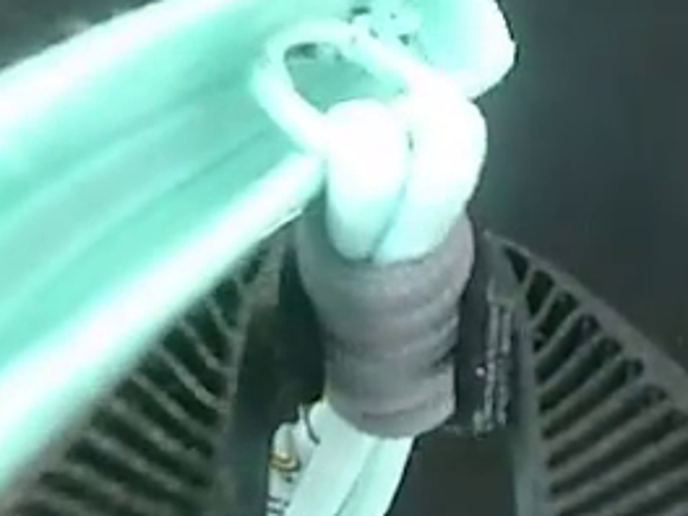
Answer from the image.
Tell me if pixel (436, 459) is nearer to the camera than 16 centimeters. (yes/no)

no

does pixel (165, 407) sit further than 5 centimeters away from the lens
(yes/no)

yes

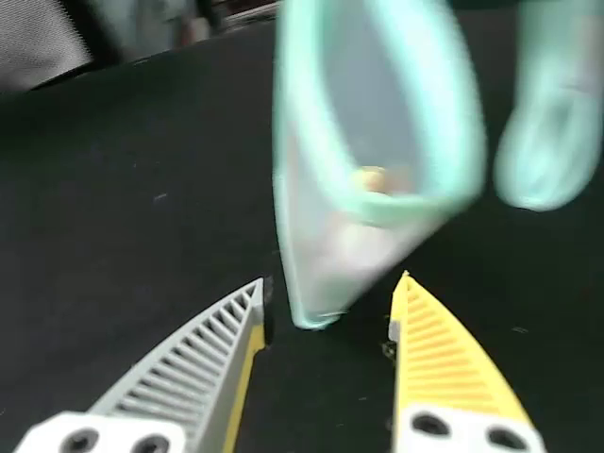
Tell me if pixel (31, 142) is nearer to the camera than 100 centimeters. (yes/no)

yes

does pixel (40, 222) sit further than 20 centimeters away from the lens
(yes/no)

yes

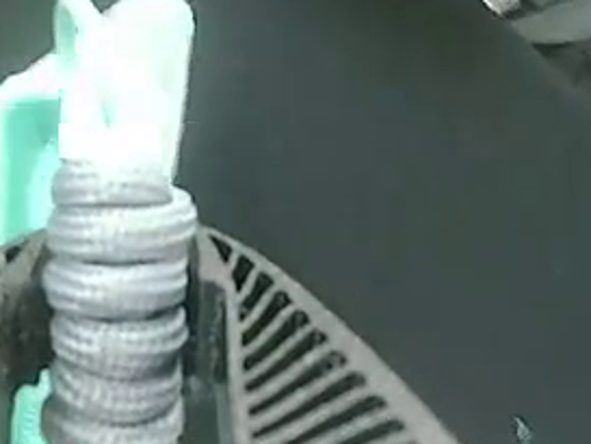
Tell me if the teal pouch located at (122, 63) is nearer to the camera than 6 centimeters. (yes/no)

no

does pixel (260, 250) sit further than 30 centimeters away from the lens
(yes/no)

yes

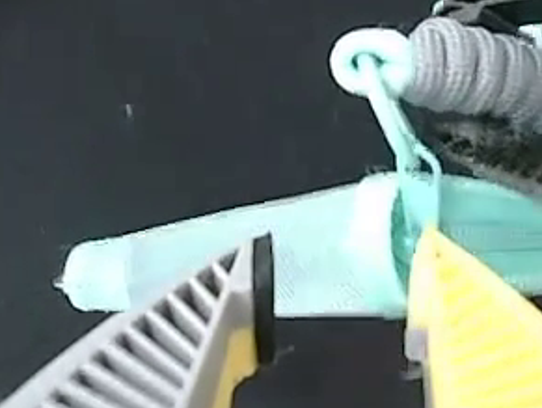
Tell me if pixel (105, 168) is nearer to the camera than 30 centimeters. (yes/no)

no

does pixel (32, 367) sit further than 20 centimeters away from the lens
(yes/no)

yes

